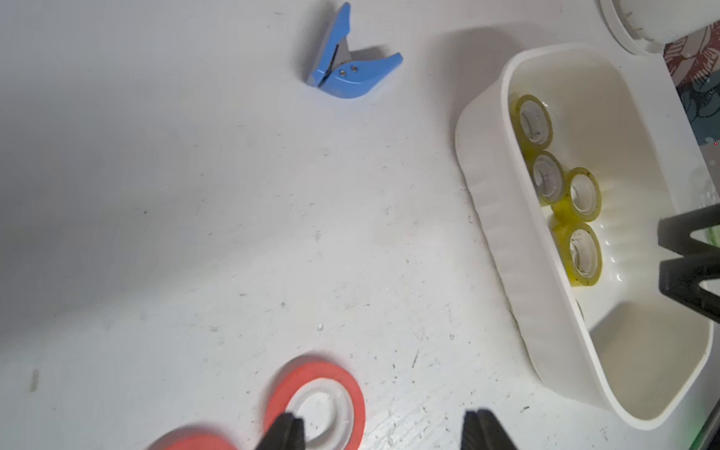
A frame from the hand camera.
By my estimate, the spot at (145,402) is 20.0 cm from the camera.
For the spot at (82,190) versus the spot at (375,278), closer to the camera is the spot at (82,190).
The distance of the spot at (249,157) from the spot at (145,402) is about 12.3 cm.
The distance from the camera to the spot at (301,77) comes out to 26.1 cm.
The distance from the camera to the spot at (223,299) is 22.1 cm.
By my estimate, the spot at (249,157) is 23.8 cm from the camera.
The camera sees the spot at (97,60) at a depth of 21.2 cm.
